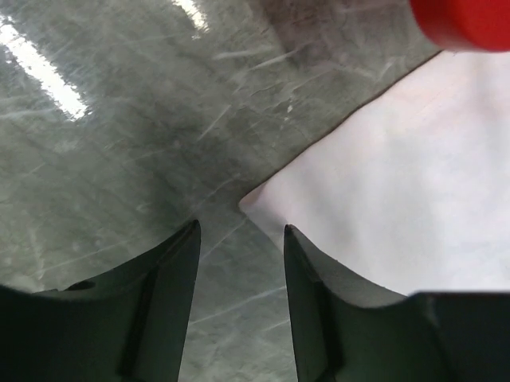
Is the white cloth at (401, 194) located on the left relative to the gripper in this image? (yes/no)

no

How far is the white cloth at (401, 194) beyond where the jaws currently end, along the gripper axis?

34 millimetres

